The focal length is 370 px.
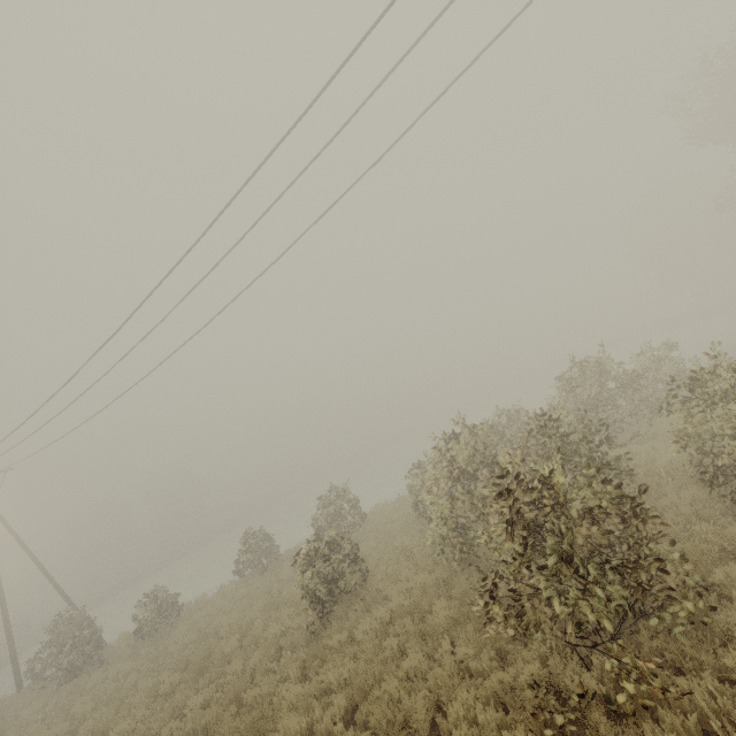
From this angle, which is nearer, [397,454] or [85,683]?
[85,683]

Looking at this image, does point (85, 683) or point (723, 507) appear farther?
point (85, 683)

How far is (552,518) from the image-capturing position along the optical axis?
5.55 meters

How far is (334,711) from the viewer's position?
703 cm

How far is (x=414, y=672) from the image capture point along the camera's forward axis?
24.4ft

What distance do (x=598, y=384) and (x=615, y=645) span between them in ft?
35.9

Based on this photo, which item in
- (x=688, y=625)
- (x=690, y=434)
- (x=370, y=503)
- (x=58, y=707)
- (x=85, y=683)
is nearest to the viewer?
(x=688, y=625)

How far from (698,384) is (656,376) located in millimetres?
8352

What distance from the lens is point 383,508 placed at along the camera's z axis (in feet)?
64.9

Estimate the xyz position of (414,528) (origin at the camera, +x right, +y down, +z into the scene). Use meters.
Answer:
(1.86, 6.42, 14.73)

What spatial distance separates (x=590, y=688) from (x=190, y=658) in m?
12.6

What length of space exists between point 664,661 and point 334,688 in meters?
6.24

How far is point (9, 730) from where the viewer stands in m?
13.7

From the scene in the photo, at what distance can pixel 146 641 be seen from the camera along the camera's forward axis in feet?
55.5

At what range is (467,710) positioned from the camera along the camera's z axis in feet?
18.8

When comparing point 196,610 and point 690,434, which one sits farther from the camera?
point 196,610

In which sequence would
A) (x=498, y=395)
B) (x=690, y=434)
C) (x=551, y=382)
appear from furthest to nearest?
(x=498, y=395), (x=551, y=382), (x=690, y=434)

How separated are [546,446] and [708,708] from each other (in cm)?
521

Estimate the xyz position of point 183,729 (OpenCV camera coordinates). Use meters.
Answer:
(-4.34, 8.50, 8.65)

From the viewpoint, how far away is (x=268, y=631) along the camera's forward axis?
1127cm

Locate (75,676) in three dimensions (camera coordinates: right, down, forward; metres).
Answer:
(-12.79, 13.49, 16.08)
